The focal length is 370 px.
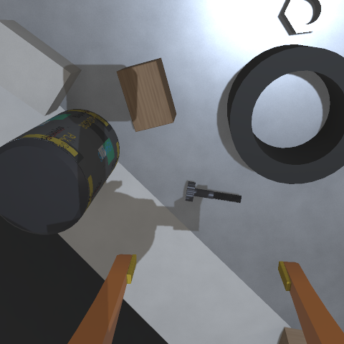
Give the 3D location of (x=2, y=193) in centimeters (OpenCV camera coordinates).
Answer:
(-11.9, 1.5, 26.8)

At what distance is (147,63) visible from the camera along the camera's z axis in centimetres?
29.9

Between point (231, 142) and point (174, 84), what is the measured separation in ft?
0.247

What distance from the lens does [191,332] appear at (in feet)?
1.440

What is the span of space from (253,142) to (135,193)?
138 mm

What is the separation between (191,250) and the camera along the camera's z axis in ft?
1.311

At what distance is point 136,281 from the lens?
420 millimetres

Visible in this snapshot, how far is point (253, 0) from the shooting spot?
0.308 meters

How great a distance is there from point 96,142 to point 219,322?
0.263 m

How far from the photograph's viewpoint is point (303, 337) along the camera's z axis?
0.414 metres

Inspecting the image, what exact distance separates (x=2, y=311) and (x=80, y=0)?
59.3 centimetres

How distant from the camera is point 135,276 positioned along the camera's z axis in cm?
41.7

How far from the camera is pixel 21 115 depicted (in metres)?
0.362

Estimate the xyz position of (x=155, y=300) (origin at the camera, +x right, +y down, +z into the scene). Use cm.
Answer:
(-1.9, 14.7, 42.7)

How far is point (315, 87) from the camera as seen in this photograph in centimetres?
32.8

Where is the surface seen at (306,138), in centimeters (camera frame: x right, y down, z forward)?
(12.6, -3.1, 34.5)

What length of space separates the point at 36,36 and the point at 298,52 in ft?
0.738
